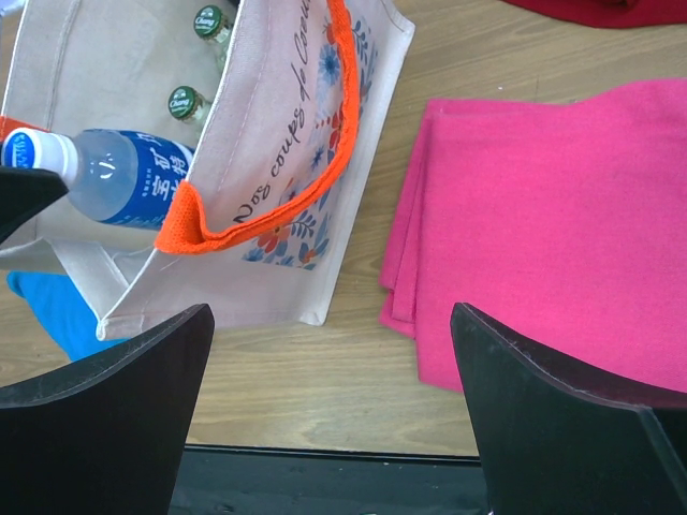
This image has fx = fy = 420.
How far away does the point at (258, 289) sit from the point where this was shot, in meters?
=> 0.352
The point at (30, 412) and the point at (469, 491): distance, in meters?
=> 0.402
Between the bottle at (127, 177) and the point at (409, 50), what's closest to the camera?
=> bottle at (127, 177)
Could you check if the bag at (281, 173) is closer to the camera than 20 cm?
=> No
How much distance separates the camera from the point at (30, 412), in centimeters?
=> 6.4
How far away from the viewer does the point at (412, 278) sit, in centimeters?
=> 38.9
